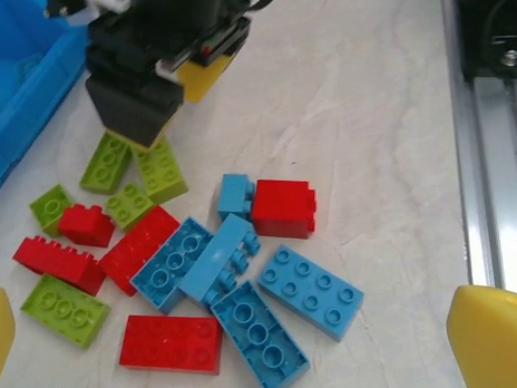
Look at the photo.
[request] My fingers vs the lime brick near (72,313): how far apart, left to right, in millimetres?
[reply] Left by 111 mm.
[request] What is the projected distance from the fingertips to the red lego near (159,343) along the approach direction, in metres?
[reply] Approximately 0.130 m.
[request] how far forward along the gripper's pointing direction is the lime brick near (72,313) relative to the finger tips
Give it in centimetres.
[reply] Approximately 16.1 cm.
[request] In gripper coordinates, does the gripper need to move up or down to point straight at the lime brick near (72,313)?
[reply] Down.
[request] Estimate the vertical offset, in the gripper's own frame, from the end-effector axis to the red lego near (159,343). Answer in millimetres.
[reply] Down by 168 mm.
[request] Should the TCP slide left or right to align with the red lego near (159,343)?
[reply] Left.
